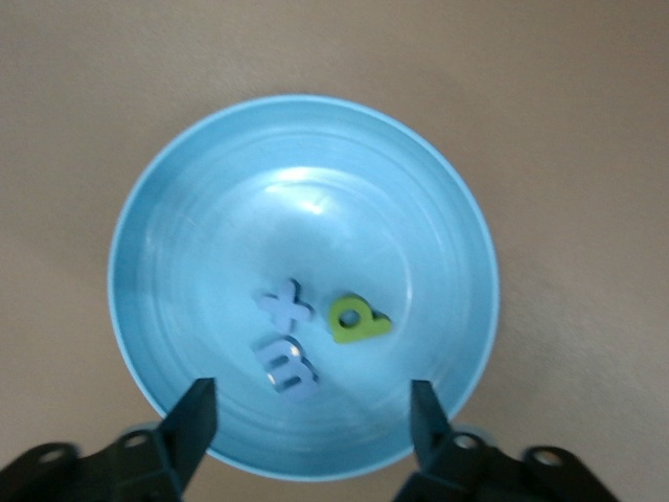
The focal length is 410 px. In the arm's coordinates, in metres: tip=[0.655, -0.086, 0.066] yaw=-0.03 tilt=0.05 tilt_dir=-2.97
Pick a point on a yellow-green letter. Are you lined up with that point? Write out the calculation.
Yellow-green letter: pixel (359, 321)
Spot straight below the gripper: (325, 355)
Error right in the image ≈ 0.019 m
Error up in the image ≈ 0.020 m
Image right, in the arm's axes = (cos(yaw), sin(yaw)) = (cos(-0.03), sin(-0.03)) = (1.000, -0.030)
Image up, in the arm's axes = (-sin(yaw), cos(yaw)) = (0.030, 1.000)
Move = error right * image right + error up * image up = 0.019 * (1.000, -0.030) + 0.020 * (0.030, 1.000) = (0.020, 0.019) m
Target = tip + move = (0.655, -0.086) + (0.020, 0.019) = (0.675, -0.067) m
Distance to move = sqrt(0.020^2 + 0.019^2) = 0.028 m
Lined up (within 0.02 m)? 0.028 >= 0.02, so no
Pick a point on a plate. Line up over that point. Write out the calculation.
Plate: pixel (303, 111)
Spot straight below the gripper: (325, 355)
Error right in the image ≈ -0.006 m
Error up in the image ≈ 0.129 m
Image right, in the arm's axes = (cos(yaw), sin(yaw)) = (cos(-0.03), sin(-0.03)) = (1.000, -0.030)
Image up, in the arm's axes = (-sin(yaw), cos(yaw)) = (0.030, 1.000)
Move = error right * image right + error up * image up = -0.006 * (1.000, -0.030) + 0.129 * (0.030, 1.000) = (-0.002, 0.129) m
Target = tip + move = (0.655, -0.086) + (-0.002, 0.129) = (0.653, 0.043) m
Distance to move = sqrt((-0.002)^2 + 0.129^2) = 0.129 m
Lined up already (within 0.02 m)? 0.129 >= 0.02, so no
